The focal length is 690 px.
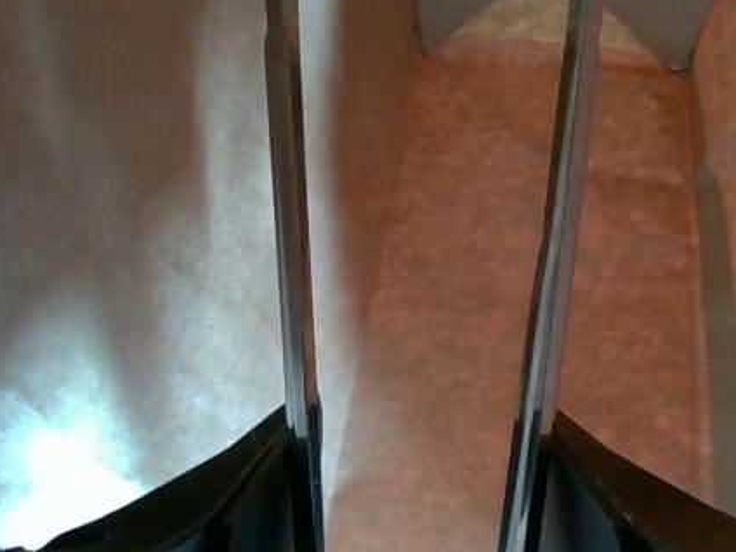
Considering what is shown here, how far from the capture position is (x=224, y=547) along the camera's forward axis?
0.072 metres

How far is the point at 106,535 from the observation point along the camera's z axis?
0.234 feet

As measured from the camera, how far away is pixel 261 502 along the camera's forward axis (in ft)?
0.289

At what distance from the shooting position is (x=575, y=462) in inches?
3.81

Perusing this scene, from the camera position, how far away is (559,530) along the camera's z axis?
9.9 centimetres

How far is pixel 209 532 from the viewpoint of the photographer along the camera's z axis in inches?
2.87
